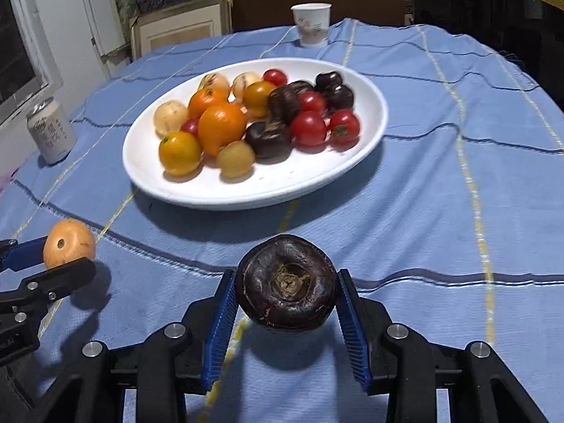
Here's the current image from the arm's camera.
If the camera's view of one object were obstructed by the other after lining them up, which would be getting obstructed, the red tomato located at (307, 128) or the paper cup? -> The paper cup.
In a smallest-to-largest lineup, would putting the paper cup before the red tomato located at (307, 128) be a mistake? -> Yes.
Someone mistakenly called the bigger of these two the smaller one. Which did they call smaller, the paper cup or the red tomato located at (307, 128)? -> The paper cup.
